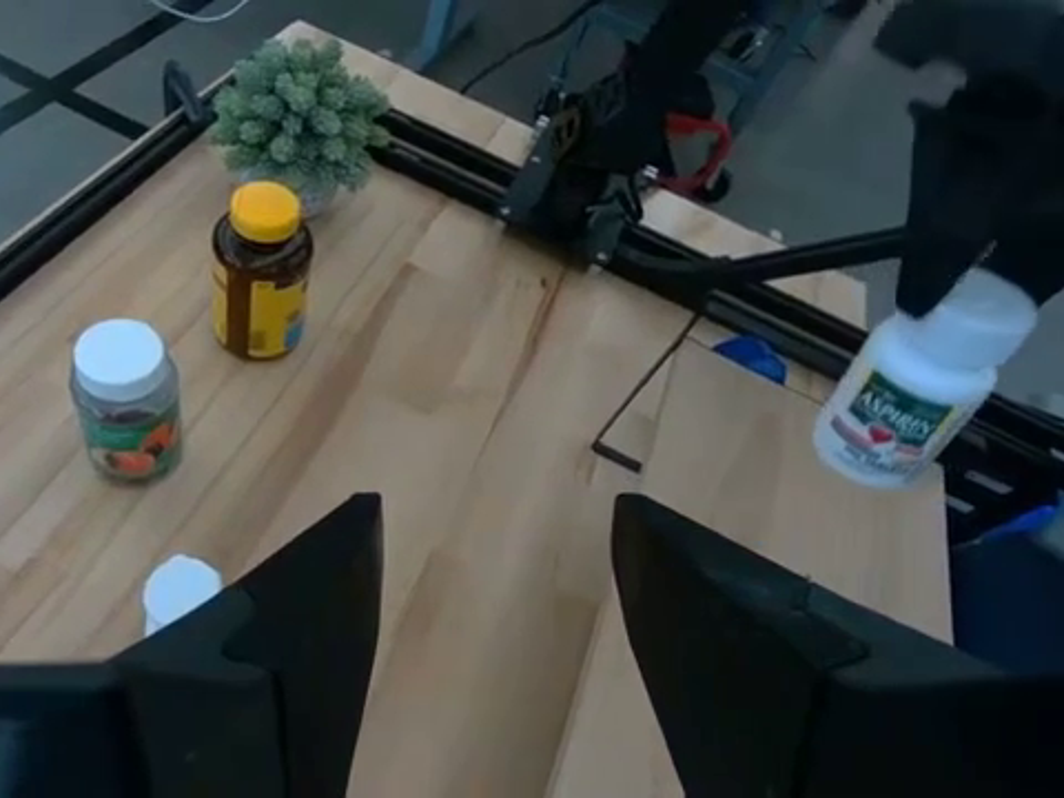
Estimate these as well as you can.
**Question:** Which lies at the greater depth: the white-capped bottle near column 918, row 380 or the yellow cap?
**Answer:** the yellow cap

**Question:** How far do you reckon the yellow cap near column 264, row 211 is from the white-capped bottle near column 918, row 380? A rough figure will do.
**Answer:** 392 mm

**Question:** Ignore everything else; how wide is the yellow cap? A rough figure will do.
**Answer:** 46 mm

